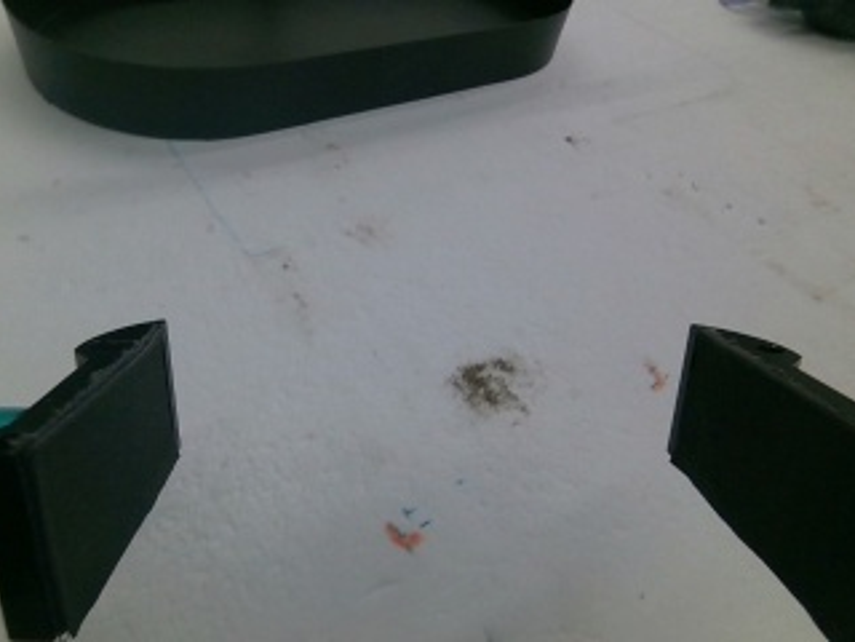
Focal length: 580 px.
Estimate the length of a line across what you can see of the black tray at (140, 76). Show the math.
Actual size ≈ 24.3 cm
Edges: (28, 69), (535, 69)
Apparent size = 535 - 28 = 507 px
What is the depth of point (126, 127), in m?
0.232
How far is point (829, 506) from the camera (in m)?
0.068
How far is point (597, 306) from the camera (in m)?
0.201
